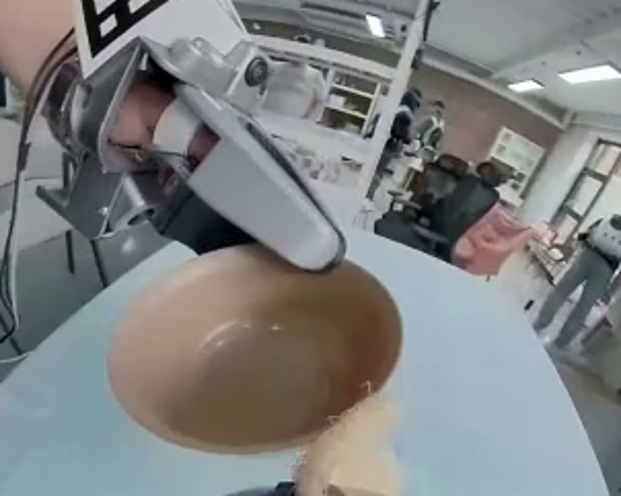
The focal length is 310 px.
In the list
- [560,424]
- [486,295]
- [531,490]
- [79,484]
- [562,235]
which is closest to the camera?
[79,484]

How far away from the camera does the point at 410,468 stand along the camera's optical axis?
0.220m

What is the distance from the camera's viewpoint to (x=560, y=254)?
426.0cm

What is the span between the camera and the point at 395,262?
1.941 feet

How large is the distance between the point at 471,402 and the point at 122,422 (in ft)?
1.223

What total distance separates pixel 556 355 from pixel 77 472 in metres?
3.366

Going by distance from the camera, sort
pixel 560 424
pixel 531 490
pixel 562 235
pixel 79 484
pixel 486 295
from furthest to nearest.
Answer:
pixel 562 235 → pixel 486 295 → pixel 560 424 → pixel 531 490 → pixel 79 484

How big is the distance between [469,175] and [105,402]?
248.4 cm

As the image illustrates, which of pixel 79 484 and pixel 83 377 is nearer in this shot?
pixel 79 484

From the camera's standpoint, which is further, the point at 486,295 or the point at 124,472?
the point at 486,295

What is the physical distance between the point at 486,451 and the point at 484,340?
8.51 inches

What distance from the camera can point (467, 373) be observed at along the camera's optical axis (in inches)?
13.99

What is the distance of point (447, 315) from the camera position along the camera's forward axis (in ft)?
1.532

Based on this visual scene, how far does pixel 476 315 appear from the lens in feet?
1.629

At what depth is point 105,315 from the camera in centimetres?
30.4

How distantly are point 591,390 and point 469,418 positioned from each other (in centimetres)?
278.6

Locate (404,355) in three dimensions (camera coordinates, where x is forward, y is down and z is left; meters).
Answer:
(0.358, 0.129, -0.118)

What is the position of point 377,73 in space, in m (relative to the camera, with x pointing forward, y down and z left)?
(1.412, -0.821, -0.302)

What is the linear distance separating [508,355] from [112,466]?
1.743 feet

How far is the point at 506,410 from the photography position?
1.016 feet

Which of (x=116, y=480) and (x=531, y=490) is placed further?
(x=531, y=490)

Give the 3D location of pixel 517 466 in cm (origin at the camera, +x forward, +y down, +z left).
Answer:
(23.9, 21.8, -22.8)

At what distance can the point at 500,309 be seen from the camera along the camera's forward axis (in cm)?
54.6
